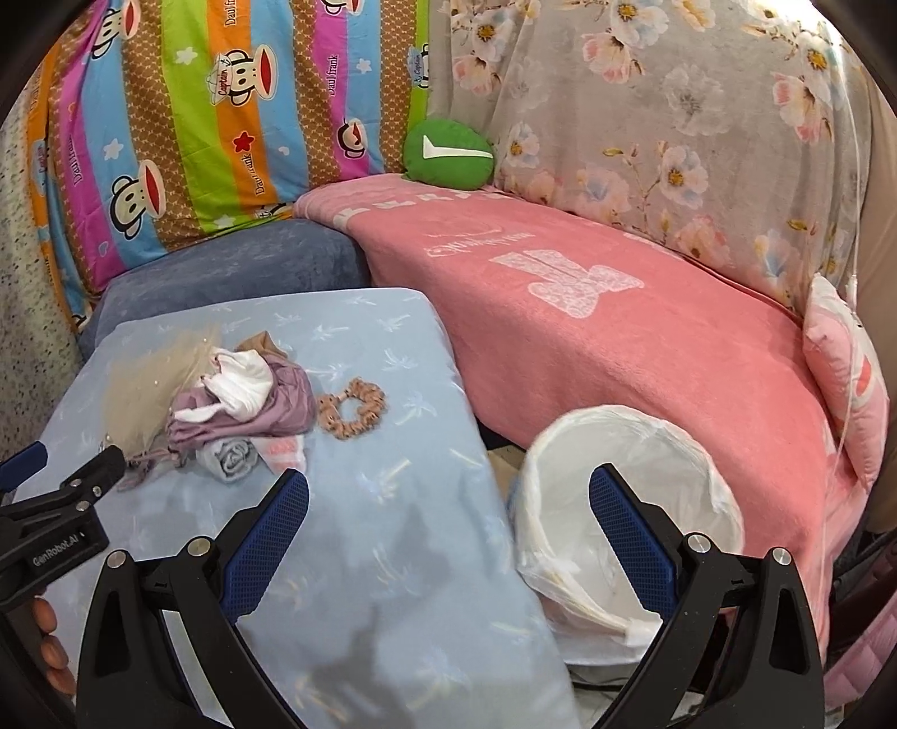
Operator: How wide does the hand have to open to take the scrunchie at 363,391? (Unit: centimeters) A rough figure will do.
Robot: approx. 7 centimetres
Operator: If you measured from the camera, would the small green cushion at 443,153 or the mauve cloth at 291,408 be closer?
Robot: the mauve cloth
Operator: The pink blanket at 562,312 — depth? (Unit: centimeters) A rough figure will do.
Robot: approx. 46 centimetres
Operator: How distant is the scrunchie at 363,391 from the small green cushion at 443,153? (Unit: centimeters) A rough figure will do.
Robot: approx. 112 centimetres
